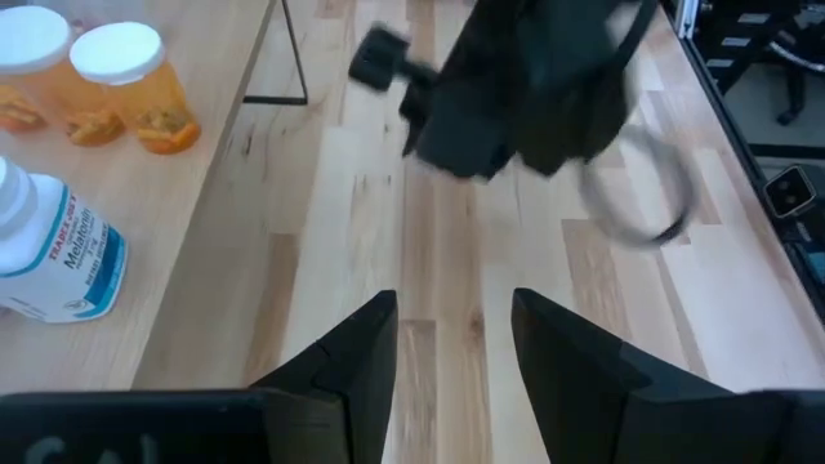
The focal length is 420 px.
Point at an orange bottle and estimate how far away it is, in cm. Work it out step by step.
Position in the image: (119, 52)
Endpoints: (116, 107), (168, 63)
Size in the image = sqrt((168 - 116)^2 + (107 - 63)^2) = 68 px
Real size ≈ 3.9 cm
Distance from the camera = focal length * real size / size in the image = 420 * 3.9 / 68 = 24.1 cm
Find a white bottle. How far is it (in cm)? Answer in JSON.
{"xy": [61, 245], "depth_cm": 18.0}
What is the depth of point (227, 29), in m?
0.34
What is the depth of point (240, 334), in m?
0.36
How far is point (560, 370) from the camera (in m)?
0.08
